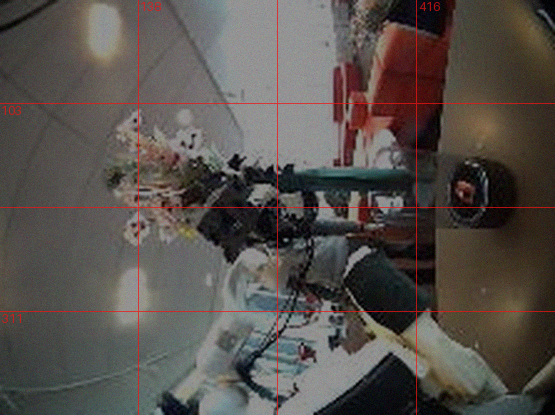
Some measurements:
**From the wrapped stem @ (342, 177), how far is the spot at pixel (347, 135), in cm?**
412 cm

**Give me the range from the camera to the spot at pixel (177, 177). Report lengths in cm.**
30 cm

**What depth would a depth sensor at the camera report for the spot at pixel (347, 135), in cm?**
382 cm

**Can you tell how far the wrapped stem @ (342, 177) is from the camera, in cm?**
26 cm

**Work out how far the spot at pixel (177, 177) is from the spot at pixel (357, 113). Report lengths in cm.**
242 cm

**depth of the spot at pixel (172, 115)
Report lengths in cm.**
240 cm

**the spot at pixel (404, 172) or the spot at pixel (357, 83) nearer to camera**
the spot at pixel (404, 172)

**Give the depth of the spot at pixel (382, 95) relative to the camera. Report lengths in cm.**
122 cm

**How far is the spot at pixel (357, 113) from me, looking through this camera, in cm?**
210 cm

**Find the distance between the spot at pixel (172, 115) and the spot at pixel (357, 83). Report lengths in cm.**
374 cm

